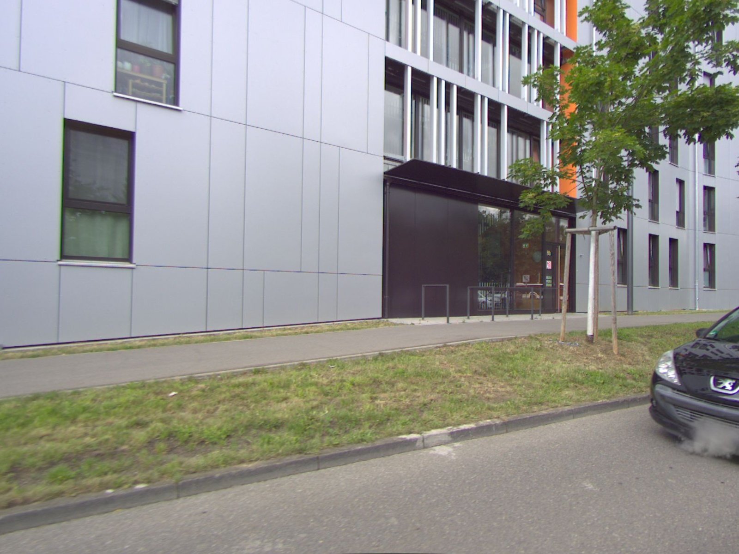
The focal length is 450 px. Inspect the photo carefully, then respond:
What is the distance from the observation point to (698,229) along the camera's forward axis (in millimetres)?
22162

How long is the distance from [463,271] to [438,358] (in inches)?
267

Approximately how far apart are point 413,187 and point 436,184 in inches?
29.8

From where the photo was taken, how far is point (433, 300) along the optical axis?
1225cm

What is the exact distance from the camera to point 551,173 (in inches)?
303

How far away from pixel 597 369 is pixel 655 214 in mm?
17037

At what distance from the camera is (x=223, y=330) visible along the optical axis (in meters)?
8.86

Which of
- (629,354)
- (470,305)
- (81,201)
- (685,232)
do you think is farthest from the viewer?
(685,232)

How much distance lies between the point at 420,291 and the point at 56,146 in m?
7.59

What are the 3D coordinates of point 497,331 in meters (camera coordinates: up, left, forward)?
(-0.98, -2.42, 8.46)

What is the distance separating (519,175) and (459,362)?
364 cm

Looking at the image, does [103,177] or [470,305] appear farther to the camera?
[470,305]

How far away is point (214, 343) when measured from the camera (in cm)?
742

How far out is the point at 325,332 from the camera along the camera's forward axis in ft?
28.3

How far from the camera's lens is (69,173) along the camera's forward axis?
7.94 meters

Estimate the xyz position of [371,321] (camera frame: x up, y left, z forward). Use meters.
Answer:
(-0.95, -0.05, 10.17)

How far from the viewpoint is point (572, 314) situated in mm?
13518

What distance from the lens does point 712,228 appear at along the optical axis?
22.5 m

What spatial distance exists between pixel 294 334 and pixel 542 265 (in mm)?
10192

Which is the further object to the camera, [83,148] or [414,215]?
[414,215]

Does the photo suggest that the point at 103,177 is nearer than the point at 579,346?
No

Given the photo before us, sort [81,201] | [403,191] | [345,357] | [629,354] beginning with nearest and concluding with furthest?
[345,357]
[629,354]
[81,201]
[403,191]

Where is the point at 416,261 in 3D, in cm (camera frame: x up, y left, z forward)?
(39, -125, 1191)
